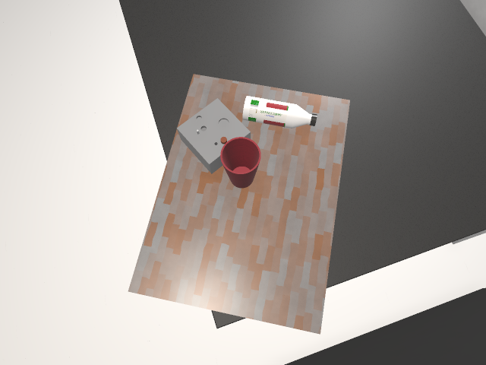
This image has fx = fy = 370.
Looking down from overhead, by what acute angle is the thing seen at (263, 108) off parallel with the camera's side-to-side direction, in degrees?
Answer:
12
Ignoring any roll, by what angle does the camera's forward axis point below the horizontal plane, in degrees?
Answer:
70
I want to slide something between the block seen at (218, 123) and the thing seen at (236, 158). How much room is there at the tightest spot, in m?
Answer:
0.018
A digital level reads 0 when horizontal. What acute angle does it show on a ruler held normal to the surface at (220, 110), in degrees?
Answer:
90
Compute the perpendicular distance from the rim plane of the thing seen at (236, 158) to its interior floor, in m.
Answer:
0.125
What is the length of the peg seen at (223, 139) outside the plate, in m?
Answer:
0.009
